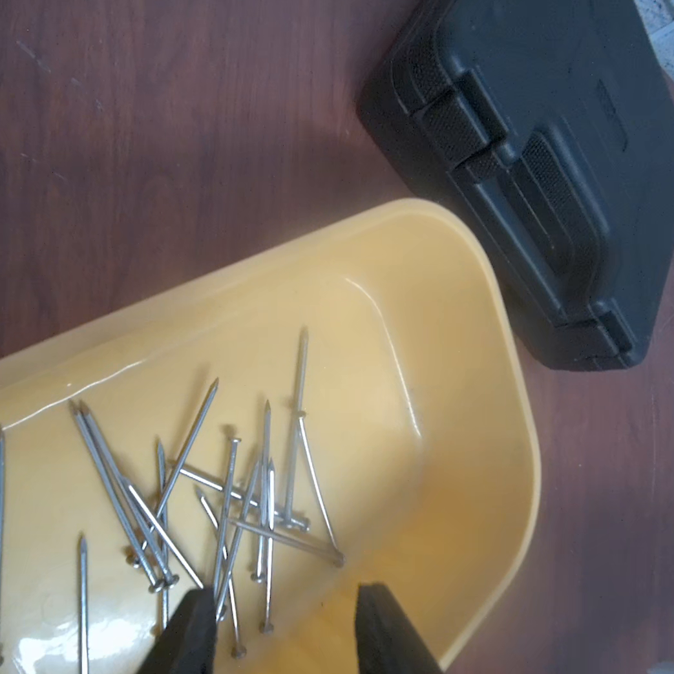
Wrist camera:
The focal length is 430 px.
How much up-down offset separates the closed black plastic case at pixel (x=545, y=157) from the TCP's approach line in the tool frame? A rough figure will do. up by 3 inches
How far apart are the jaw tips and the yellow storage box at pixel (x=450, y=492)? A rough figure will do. 6 inches
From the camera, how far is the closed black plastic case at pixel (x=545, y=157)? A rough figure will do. 9 inches
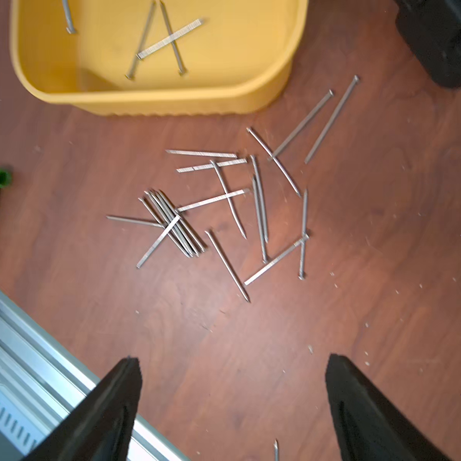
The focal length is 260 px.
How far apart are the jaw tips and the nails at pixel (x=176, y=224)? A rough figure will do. 7 inches
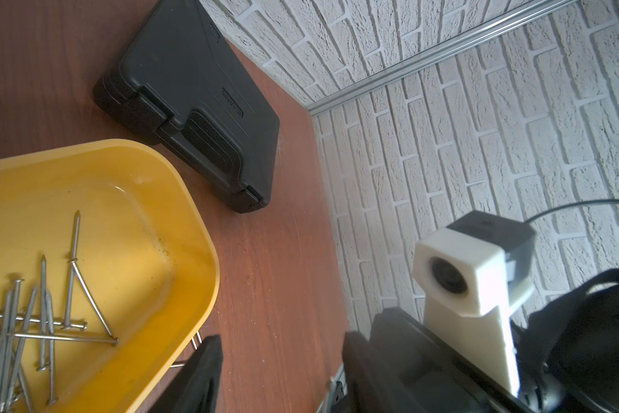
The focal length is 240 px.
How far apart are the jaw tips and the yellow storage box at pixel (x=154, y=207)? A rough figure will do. 8 inches
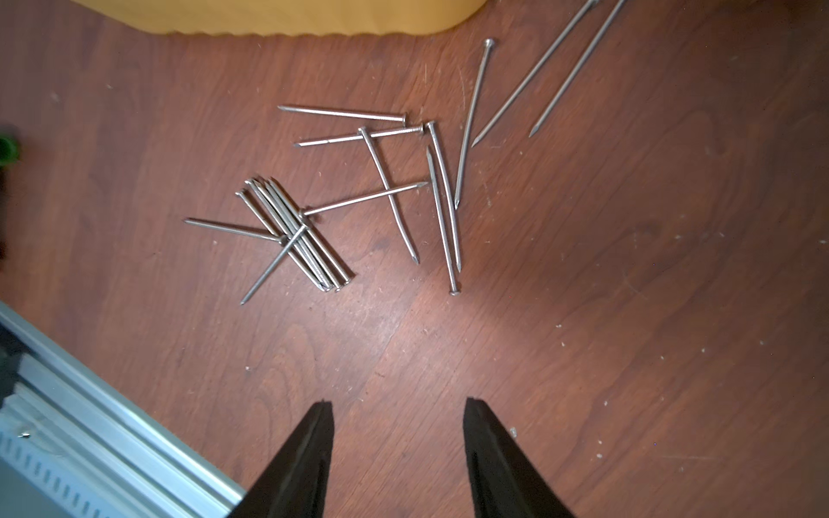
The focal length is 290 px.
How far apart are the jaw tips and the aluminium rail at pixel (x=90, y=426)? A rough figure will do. 12 inches
